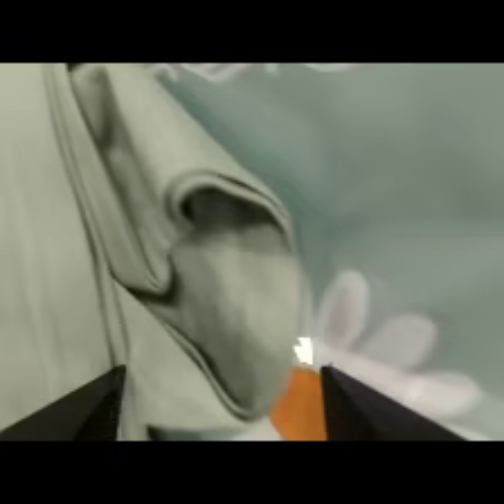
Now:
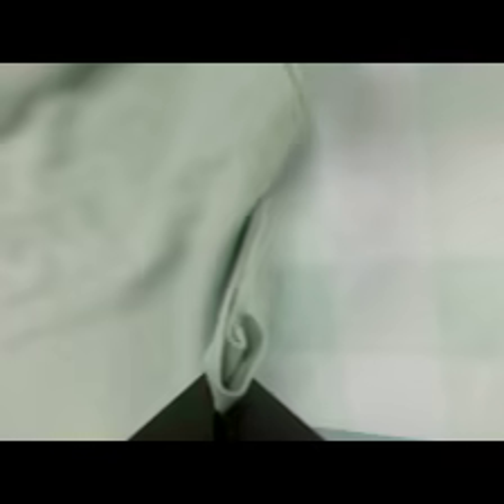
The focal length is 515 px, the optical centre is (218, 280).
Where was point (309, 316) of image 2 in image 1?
out of view
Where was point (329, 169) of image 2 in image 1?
out of view
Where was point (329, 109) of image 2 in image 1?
out of view
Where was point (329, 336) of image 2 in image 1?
out of view
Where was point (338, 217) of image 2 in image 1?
out of view
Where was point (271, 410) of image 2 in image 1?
on the gripper
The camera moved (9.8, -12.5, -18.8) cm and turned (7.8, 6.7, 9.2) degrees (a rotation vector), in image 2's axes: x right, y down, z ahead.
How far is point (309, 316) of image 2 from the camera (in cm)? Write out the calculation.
Match in image 1: out of view, so can't triangulate
Depth ≈ 21.9 cm
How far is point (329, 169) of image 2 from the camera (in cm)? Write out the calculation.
Match in image 1: out of view, so can't triangulate
Depth ≈ 19.1 cm
